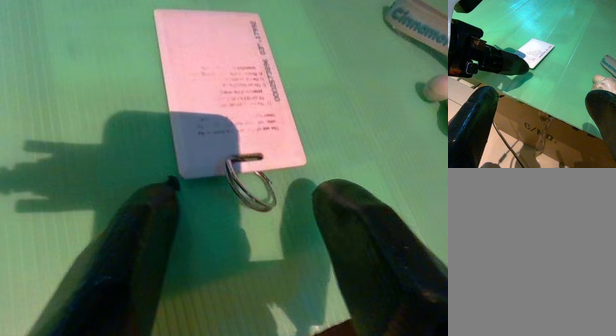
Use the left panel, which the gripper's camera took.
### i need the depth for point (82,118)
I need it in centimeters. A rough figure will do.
11

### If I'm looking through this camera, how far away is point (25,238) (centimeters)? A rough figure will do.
9

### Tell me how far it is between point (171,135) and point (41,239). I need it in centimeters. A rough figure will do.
5

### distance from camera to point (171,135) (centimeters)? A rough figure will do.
12

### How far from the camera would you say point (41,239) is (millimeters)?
94

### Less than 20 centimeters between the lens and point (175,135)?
Yes.

